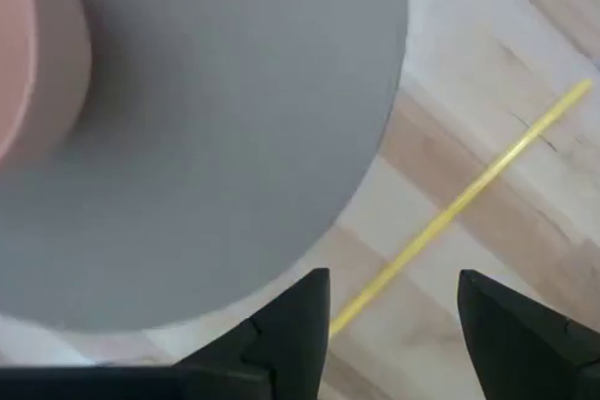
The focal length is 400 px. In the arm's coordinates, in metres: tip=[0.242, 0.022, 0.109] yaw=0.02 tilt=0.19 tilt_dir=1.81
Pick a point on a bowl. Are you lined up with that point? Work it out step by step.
Bowl: at (27, 29)
Spot straight below the gripper: (385, 214)
Error right in the image ~ -0.131 m
Error up in the image ~ 0.079 m
Image right, in the arm's axes = (cos(yaw), sin(yaw)) = (cos(0.02), sin(0.02)) = (1.000, 0.020)
Image up, in the arm's axes = (-sin(yaw), cos(yaw)) = (-0.020, 1.000)
Move = error right * image right + error up * image up = -0.131 * (1.000, 0.020) + 0.079 * (-0.020, 1.000) = (-0.133, 0.076) m
Target = tip + move = (0.242, 0.022) + (-0.133, 0.076) = (0.109, 0.098) m
Length of the move = sqrt((-0.133)**2 + 0.076**2) = 0.153 m
Lined up (within 0.02 m)? 0.153 >= 0.02, so no
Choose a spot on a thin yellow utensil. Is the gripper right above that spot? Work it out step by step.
Thin yellow utensil: at (572, 97)
Spot straight below the gripper: (385, 214)
Error right in the image ~ 0.097 m
Error up in the image ~ 0.065 m
Image right, in the arm's axes = (cos(yaw), sin(yaw)) = (cos(0.02), sin(0.02)) = (1.000, 0.020)
Image up, in the arm's axes = (-sin(yaw), cos(yaw)) = (-0.020, 1.000)
Move = error right * image right + error up * image up = 0.097 * (1.000, 0.020) + 0.065 * (-0.020, 1.000) = (0.096, 0.067) m
Target = tip + move = (0.242, 0.022) + (0.096, 0.067) = (0.338, 0.089) m
Length of the move = sqrt(0.096**2 + 0.067**2) = 0.117 m
Lined up (within 0.02 m)? 0.117 >= 0.02, so no
